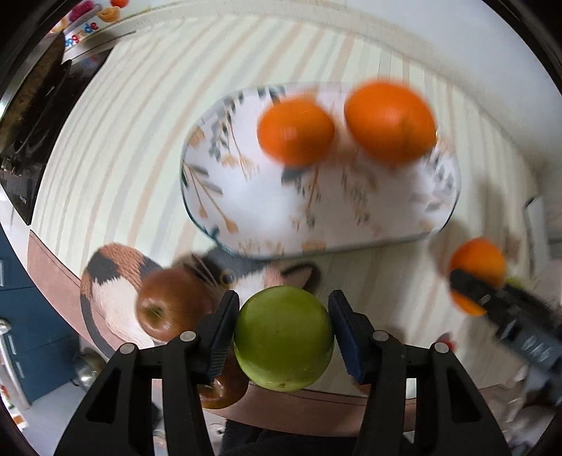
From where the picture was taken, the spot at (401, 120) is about 12 centimetres away.
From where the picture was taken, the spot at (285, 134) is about 14 centimetres away.
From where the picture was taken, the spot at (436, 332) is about 19 centimetres away.
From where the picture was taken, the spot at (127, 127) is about 19 centimetres away.
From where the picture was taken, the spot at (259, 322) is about 9 centimetres away.
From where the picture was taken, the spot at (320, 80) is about 20 centimetres away.
